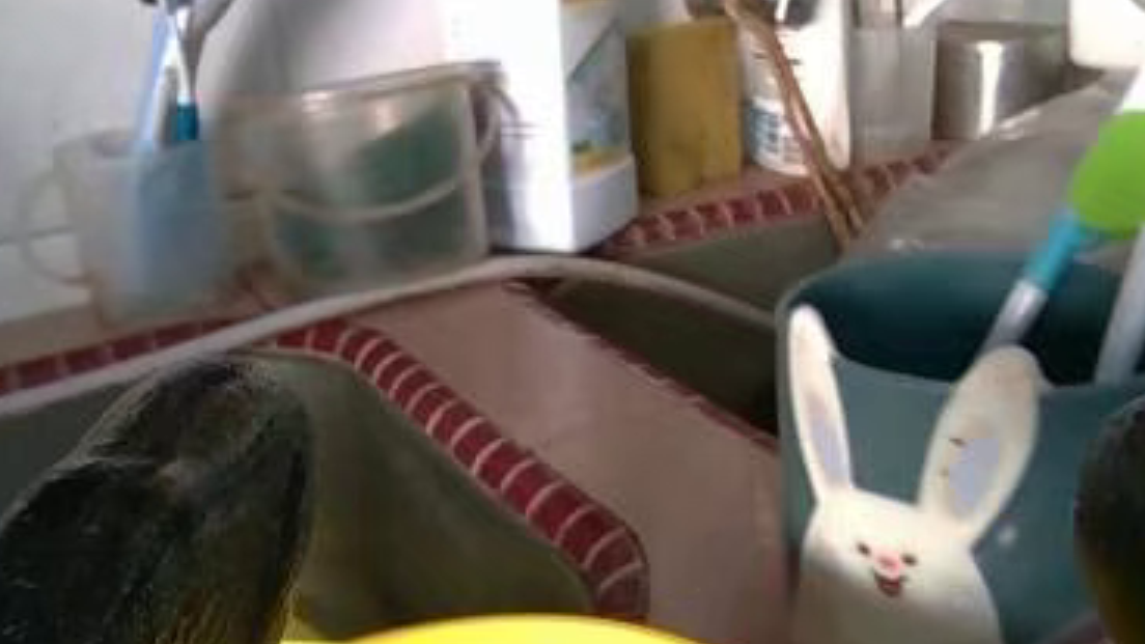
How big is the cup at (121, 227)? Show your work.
Physical size ~ 9.0 cm
Edges: (108, 131), (134, 319)
Size in the image = sqrt((134 - 108)**2 + (319 - 131)**2) = 190 px
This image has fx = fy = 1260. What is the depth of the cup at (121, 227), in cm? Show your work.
Distance from the camera = focal length * physical size / size in the image = 1260 * 9.0 / 190 = 59.7 cm
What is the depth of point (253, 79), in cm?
61.8
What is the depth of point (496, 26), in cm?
59.4
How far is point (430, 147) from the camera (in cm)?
54.7
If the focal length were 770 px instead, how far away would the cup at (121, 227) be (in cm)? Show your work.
Distance from the camera = focal length * physical size / size in the image = 770 * 9.0 / 190 = 36.5 cm
